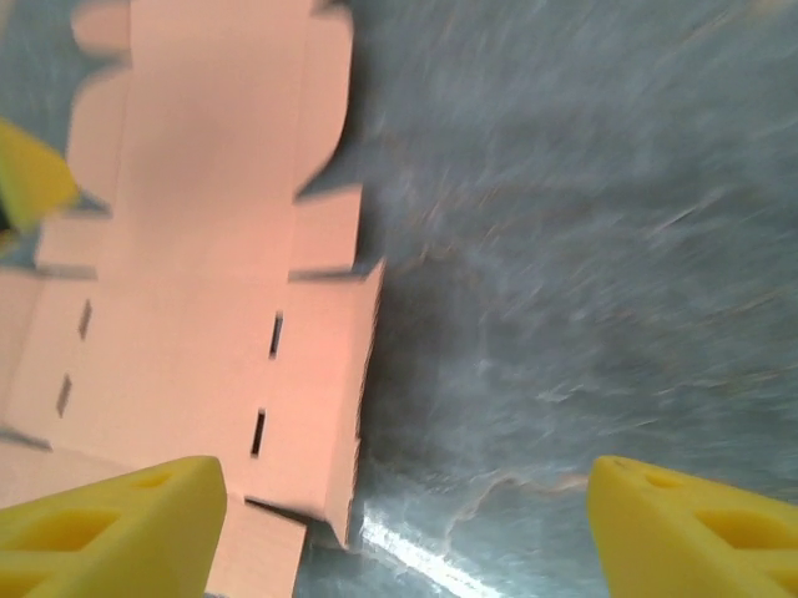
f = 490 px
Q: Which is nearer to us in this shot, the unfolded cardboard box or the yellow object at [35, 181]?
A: yellow object
